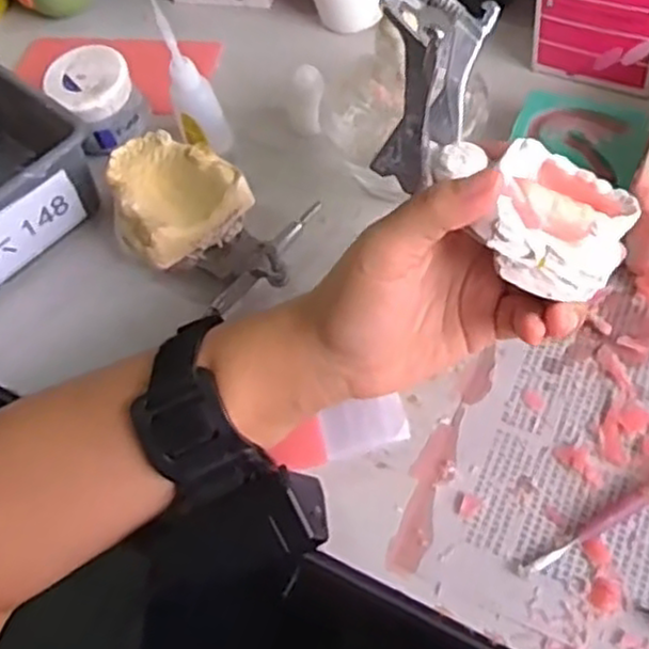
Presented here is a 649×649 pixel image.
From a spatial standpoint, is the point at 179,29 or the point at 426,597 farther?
the point at 179,29

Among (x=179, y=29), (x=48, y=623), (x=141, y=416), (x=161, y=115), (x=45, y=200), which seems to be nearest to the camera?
(x=141, y=416)

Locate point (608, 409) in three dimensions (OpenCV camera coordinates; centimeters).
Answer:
(13.5, 3.9, 35.9)

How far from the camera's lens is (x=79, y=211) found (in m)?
0.460

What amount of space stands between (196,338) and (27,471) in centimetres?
9.1

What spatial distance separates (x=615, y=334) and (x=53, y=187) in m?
0.312

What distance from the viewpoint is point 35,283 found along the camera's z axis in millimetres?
454

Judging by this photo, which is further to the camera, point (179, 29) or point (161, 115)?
point (179, 29)

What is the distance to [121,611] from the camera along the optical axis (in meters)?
0.925

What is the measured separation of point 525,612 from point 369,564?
0.220 feet

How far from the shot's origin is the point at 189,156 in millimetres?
417

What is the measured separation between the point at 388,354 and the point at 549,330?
0.065 meters

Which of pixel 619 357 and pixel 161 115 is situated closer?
pixel 619 357

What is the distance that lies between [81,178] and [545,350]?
11.19 inches

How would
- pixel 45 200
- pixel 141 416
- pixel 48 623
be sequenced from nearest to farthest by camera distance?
1. pixel 141 416
2. pixel 45 200
3. pixel 48 623

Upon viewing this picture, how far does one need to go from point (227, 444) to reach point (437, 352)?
0.095 m

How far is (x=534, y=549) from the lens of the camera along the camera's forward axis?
33.4cm

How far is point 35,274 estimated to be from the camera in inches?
17.92

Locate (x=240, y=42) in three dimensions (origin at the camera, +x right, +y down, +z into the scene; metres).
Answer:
(-0.063, -0.214, 0.561)

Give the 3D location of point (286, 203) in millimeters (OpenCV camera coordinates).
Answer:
(-22, -75, 461)

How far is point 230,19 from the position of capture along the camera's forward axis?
56.8 centimetres

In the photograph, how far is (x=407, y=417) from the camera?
373mm

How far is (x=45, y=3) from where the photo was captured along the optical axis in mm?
576
